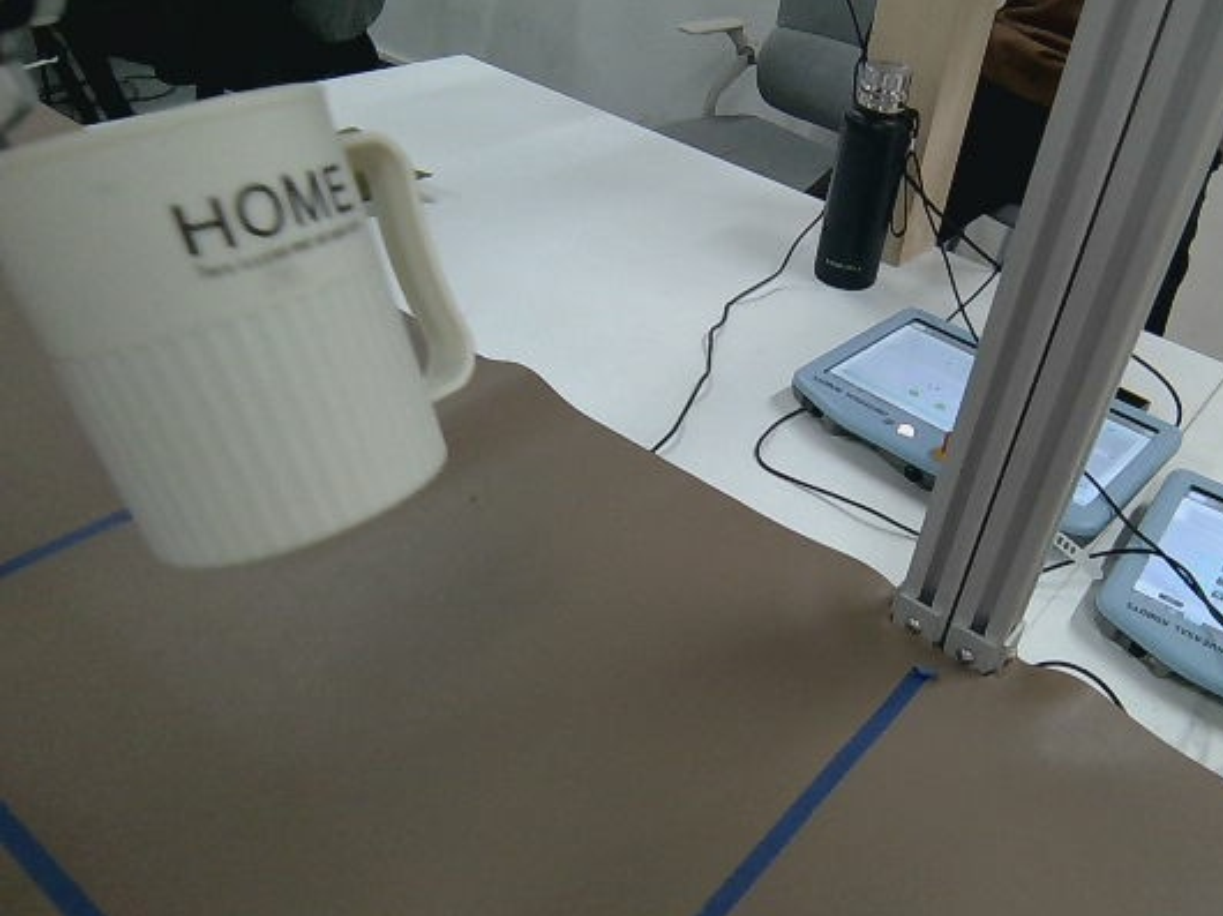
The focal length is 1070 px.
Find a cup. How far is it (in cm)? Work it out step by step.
Pixel: (192, 268)
Edges: (168, 111), (318, 538)
Apparent size = sqrt((318 - 168)^2 + (538 - 111)^2) = 453 px
Physical size ≈ 10.5 cm
Depth = focal length * physical size / apparent size = 1070 * 10.5 / 453 = 24.8 cm
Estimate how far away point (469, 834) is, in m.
0.47
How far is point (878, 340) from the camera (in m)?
1.02
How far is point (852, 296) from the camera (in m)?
1.16
